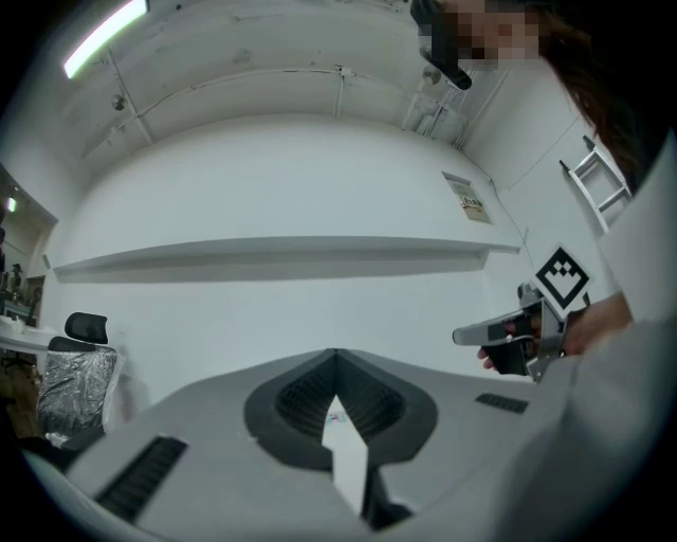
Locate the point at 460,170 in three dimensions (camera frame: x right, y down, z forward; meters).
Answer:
(1.302, -1.052, 1.278)

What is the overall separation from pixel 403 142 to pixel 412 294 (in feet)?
4.829

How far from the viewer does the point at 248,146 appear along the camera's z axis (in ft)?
2.974

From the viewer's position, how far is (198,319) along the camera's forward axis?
24.79 inches

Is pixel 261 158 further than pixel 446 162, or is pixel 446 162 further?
pixel 446 162

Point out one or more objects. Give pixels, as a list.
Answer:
- ladder [597, 184]

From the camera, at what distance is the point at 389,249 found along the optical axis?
89.4cm

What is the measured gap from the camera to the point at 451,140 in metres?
1.523

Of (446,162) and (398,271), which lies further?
(446,162)

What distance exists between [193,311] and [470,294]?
1671 mm

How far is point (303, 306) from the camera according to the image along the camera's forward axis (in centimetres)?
73.8

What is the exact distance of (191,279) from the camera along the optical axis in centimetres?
68.7

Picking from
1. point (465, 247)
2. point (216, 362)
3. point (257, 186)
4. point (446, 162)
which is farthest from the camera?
point (446, 162)

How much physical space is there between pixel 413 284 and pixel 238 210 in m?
1.016

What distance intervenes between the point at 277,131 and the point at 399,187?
1081 mm

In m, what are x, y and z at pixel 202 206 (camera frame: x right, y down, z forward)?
(-0.720, -0.339, 0.672)

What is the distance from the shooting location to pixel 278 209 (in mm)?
724

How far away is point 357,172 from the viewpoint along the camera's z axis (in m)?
0.921
